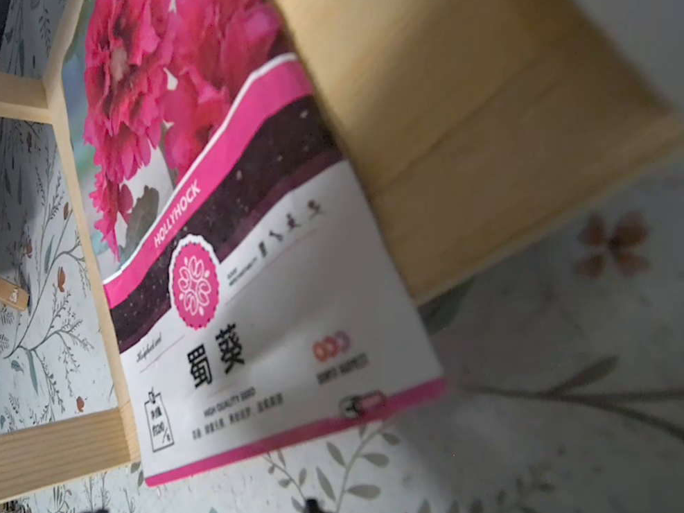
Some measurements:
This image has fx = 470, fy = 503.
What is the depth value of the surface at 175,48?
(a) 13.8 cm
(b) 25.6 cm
a

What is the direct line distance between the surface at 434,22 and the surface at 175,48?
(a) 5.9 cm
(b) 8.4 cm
b

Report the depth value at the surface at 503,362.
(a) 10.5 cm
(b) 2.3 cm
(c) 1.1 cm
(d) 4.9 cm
a

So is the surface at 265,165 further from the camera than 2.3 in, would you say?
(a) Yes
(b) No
a

